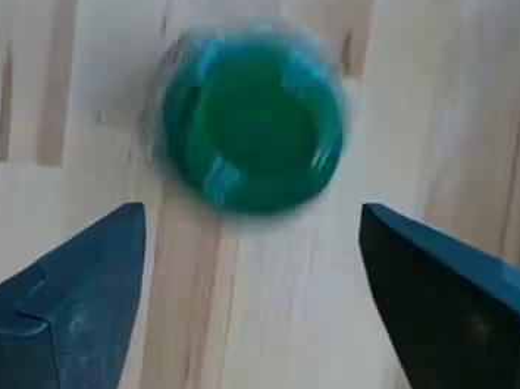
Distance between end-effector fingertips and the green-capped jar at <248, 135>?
2.0 cm
